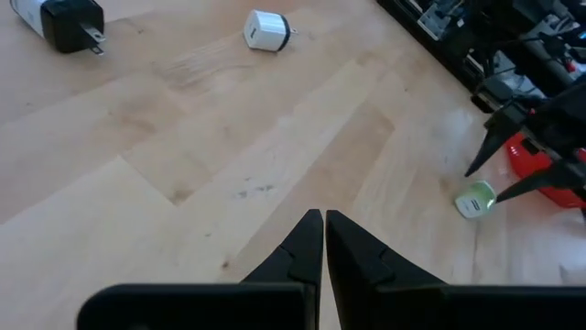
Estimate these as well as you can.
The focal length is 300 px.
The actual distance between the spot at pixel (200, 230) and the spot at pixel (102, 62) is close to 5.3in.
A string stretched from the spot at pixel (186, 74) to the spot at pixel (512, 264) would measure 15.1in.
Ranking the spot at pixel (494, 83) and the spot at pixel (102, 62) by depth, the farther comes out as the spot at pixel (494, 83).
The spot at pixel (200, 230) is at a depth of 7.0in.
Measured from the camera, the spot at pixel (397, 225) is 10.5in away.
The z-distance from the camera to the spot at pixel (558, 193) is 18.0in.
